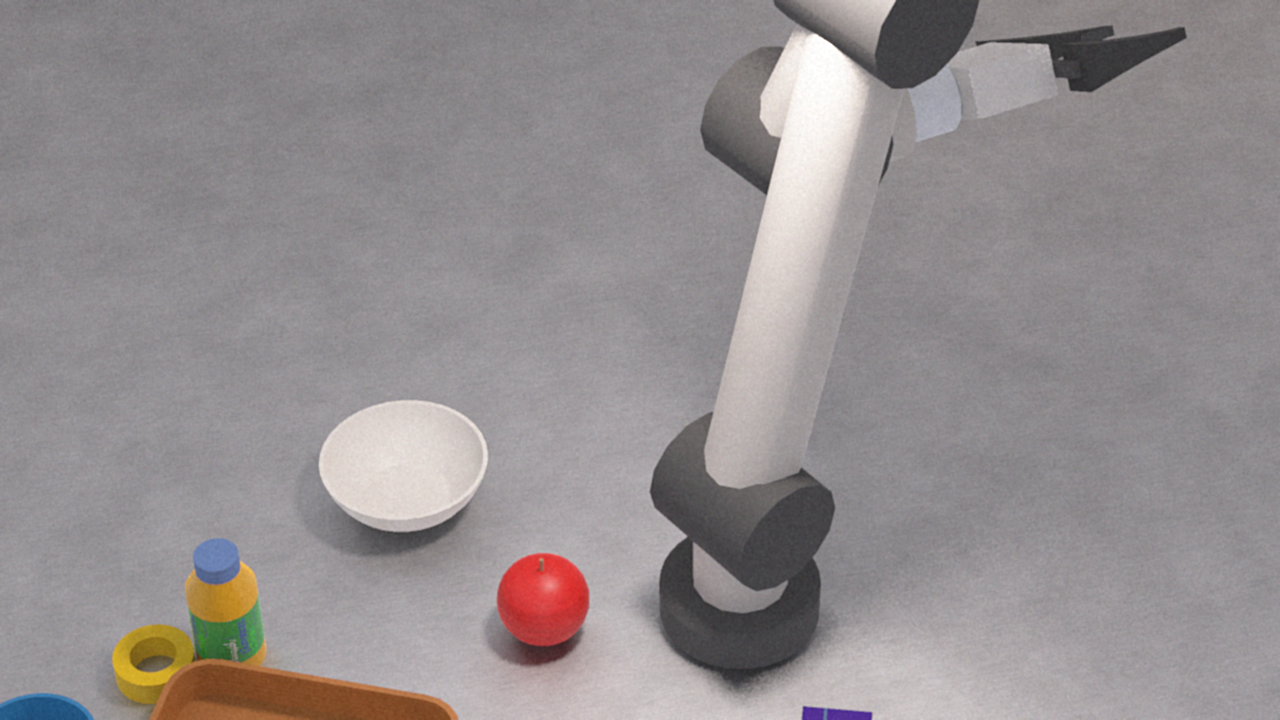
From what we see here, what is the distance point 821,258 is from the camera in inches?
68.37

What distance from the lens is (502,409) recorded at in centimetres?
210.5

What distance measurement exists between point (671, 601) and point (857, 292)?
38.5 centimetres

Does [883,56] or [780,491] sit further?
[780,491]

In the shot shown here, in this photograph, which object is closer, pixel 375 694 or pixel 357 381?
pixel 375 694

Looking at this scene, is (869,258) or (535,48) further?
(535,48)

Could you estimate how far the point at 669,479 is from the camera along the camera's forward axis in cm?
186.7

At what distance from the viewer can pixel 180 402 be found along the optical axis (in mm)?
2113

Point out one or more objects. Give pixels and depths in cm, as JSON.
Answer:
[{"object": "bowl", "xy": [403, 464], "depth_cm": 205.7}]

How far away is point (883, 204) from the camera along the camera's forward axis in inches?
89.61

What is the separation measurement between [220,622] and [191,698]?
0.061 metres

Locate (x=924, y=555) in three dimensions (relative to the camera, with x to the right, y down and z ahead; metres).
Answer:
(0.201, 0.138, 1.993)

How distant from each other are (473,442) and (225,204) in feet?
1.241

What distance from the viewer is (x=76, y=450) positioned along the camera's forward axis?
207.7 cm

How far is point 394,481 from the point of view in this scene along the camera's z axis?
2.045 metres

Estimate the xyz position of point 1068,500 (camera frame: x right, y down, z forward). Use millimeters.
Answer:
(309, 101, 2032)

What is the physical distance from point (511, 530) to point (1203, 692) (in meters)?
0.497

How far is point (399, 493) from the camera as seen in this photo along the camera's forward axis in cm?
203.6
